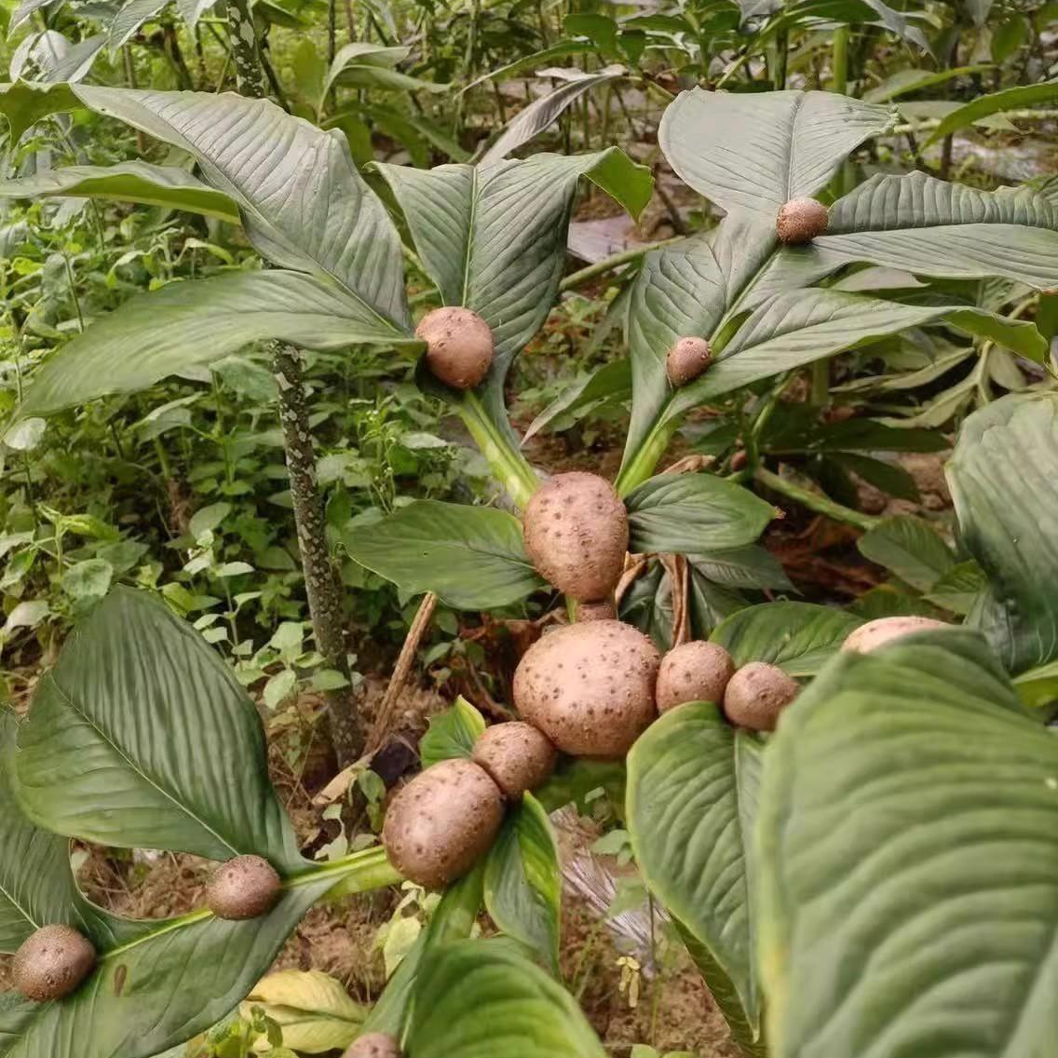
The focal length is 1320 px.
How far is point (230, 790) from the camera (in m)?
0.401
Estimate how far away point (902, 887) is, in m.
0.241
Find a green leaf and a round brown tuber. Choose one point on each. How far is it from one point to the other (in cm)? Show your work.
Green leaf: pixel (199, 334), depth ≈ 38.2 cm
Round brown tuber: pixel (590, 688), depth ≈ 35.5 cm
Offset across the image ≈ 14.7 cm
Depth offset = 38.2 - 35.5 = 2.7 cm
Distance = √(offset across the image² + depth offset²) = √(14.7² + 2.7²) = 14.9 cm
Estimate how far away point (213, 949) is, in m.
0.371
